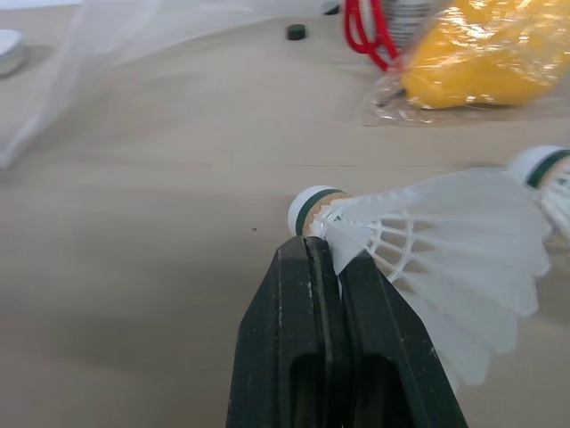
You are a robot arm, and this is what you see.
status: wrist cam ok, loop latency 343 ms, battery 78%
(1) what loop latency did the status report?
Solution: 343 ms
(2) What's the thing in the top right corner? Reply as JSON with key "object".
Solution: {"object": "yellow item in a clear plastic bag"}
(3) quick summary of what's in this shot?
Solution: A dark gripper is at the rim of a white shuttlecock on a plain tabletop, with a second shuttlecock partly in view at the right and some plastic-wrapped items at the back.
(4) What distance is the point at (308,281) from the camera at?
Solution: 6.8 centimeters.
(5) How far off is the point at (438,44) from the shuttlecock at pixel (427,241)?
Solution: 11.6 centimeters.
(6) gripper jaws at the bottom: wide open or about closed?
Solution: About closed
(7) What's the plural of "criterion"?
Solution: The plural of "criterion" is "criteria".
